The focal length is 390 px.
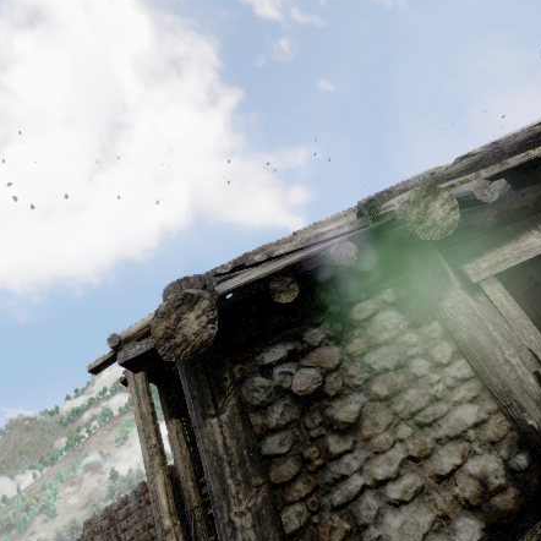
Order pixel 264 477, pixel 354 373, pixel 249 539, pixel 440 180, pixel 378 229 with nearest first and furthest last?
1. pixel 249 539
2. pixel 264 477
3. pixel 354 373
4. pixel 378 229
5. pixel 440 180

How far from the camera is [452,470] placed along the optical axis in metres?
3.40

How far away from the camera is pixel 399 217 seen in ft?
12.6

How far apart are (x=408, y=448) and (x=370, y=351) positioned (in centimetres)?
87

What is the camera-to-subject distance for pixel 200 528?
973 cm

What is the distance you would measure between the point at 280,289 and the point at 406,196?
61.4 inches

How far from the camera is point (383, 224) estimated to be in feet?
14.0

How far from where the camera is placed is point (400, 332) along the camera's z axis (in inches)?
157

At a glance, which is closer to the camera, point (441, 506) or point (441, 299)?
point (441, 506)

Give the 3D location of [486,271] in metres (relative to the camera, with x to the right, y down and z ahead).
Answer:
(2.42, -0.01, 4.26)

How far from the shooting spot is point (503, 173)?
5.12m

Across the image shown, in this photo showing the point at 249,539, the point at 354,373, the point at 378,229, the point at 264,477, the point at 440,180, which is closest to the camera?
the point at 249,539

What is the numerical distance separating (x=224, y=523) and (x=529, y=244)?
4.17 m

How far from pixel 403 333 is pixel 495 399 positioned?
96 cm

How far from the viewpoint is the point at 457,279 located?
405cm

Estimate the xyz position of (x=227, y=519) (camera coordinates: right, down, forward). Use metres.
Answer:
(-0.32, 1.92, 3.31)

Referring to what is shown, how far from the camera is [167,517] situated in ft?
25.8

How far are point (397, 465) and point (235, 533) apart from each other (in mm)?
1401

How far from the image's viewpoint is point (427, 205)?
3704mm

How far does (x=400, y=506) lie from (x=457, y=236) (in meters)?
2.84

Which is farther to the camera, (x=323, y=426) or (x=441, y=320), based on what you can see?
(x=441, y=320)

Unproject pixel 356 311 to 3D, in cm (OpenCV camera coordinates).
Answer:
(92, 41, 414)

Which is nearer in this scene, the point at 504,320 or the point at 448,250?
the point at 504,320
